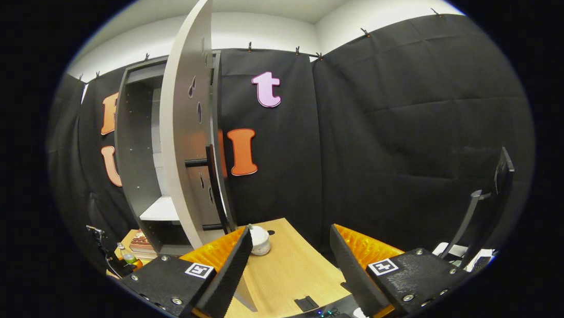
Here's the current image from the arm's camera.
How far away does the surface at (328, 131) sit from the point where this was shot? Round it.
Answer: Around 52 centimeters.
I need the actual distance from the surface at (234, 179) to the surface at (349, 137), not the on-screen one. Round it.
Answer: Around 37 centimeters.
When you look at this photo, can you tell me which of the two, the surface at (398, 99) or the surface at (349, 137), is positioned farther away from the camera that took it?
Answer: The surface at (349, 137).
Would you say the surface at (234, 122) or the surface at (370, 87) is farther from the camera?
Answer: The surface at (234, 122).
